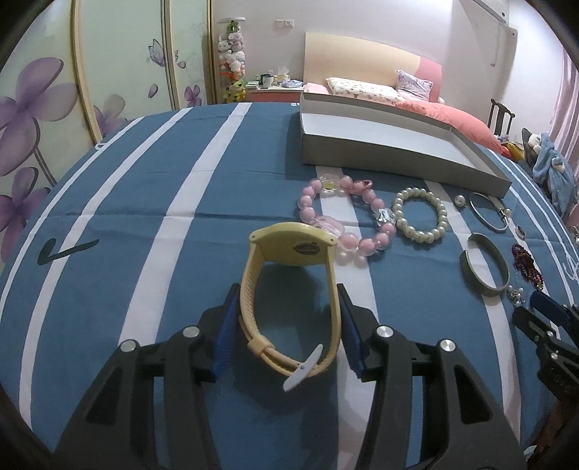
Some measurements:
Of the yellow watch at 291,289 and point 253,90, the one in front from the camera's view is the yellow watch at 291,289.
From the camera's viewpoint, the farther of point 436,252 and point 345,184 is point 345,184.
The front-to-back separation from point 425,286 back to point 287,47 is 138.8 cm.
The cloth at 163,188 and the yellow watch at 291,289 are 16.3 cm apart.
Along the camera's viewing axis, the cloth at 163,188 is 19.4 cm out.
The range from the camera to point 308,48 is 148.8 cm.
